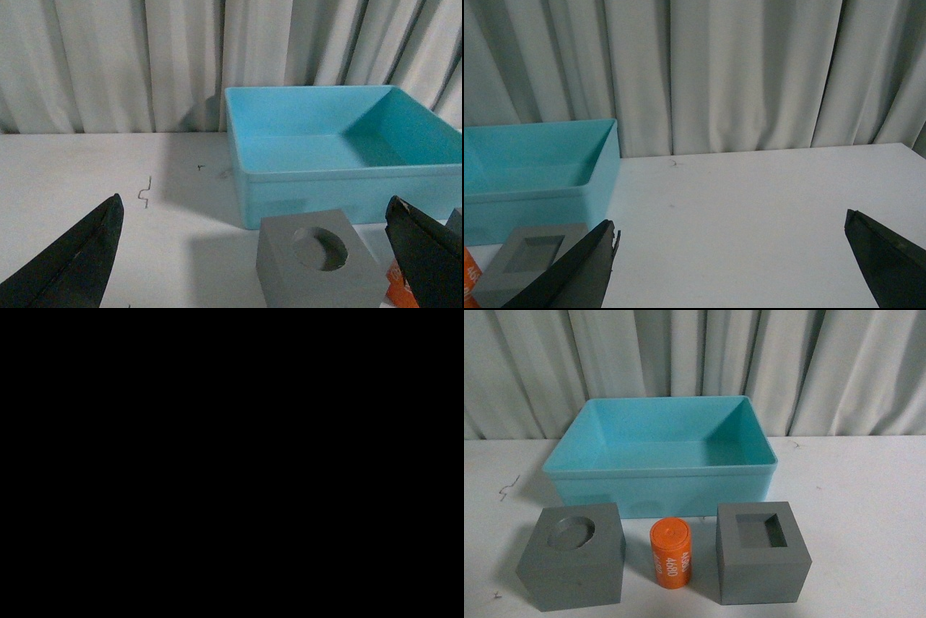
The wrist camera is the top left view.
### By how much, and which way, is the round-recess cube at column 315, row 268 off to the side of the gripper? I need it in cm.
7.9 centimeters right

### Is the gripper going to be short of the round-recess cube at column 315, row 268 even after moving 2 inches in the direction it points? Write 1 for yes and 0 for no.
1

